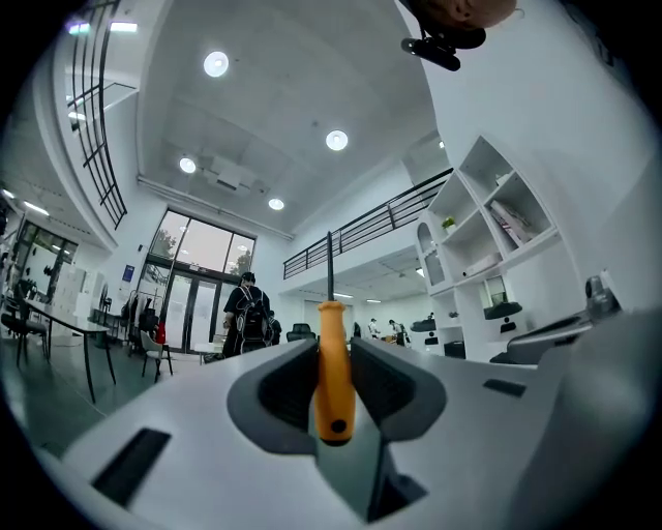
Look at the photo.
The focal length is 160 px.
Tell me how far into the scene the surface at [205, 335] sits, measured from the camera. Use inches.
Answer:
146.5 inches.
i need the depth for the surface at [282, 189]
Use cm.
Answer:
488.1 centimeters.
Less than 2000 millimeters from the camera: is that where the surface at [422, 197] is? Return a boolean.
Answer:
False
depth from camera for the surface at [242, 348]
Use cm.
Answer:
134.0 centimeters.
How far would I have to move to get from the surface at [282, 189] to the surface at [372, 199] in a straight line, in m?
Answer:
3.035 meters.
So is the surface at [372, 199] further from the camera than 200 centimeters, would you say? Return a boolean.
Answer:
True
